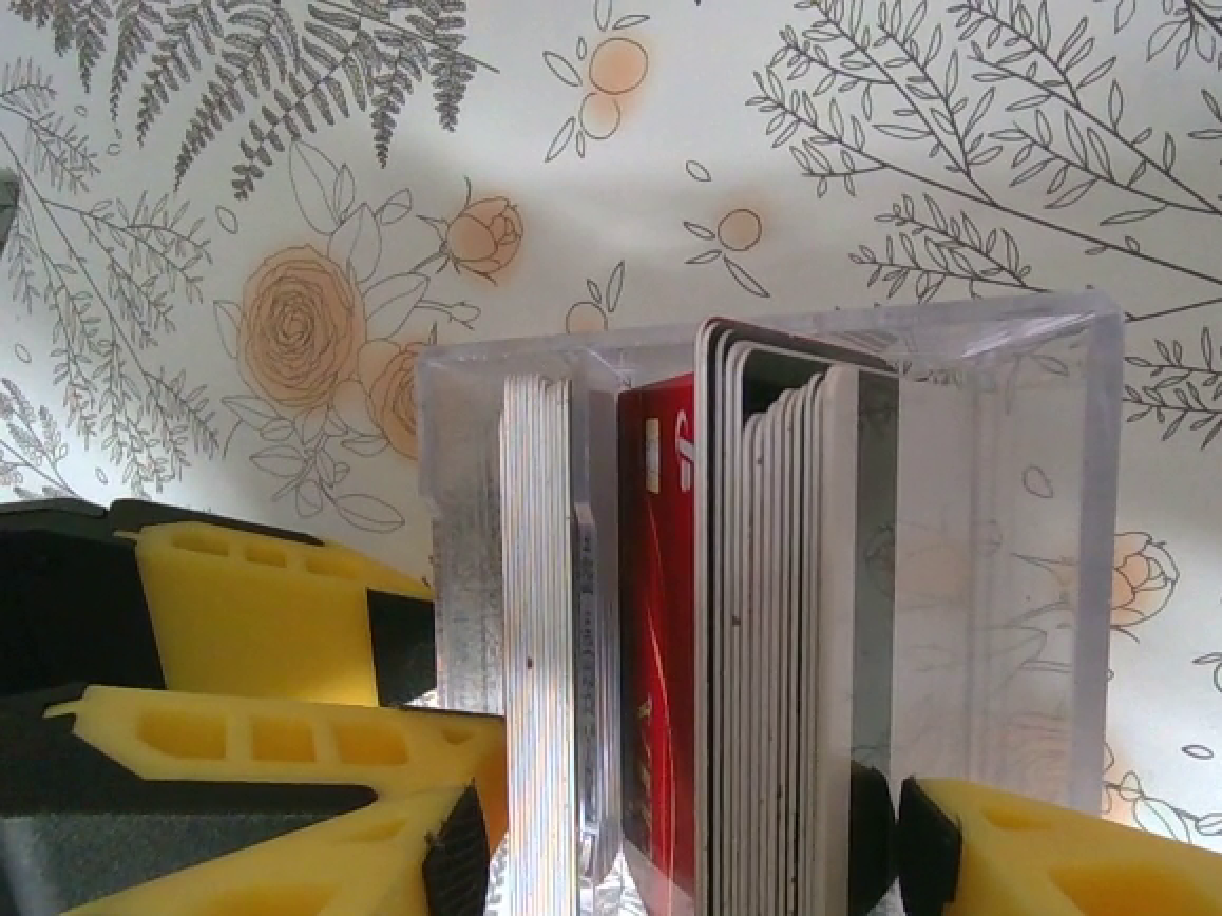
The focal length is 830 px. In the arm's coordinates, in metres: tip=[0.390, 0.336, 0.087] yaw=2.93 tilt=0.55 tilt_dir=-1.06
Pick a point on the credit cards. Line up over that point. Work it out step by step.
Credit cards: at (739, 634)
Going straight down, the gripper lands at: (692, 819)
Offset right in the image ≈ 0.009 m
Offset up in the image ≈ 0.022 m
Image right, in the arm's axes = (cos(yaw), sin(yaw)) = (cos(2.93), sin(2.93)) = (-0.978, 0.210)
Image up, in the arm's axes = (-sin(yaw), cos(yaw)) = (-0.210, -0.978)
Move = offset right * image right + offset up * image up = 0.009 * (-0.978, 0.210) + 0.022 * (-0.210, -0.978) = (-0.013, -0.020) m
Goal = tip + move = (0.390, 0.336) + (-0.013, -0.020) = (0.377, 0.316) m
Length of the move = sqrt((-0.013)^2 + (-0.020)^2) = 0.024 m
Already lined up (within 0.02 m)? 0.024 >= 0.02, so no
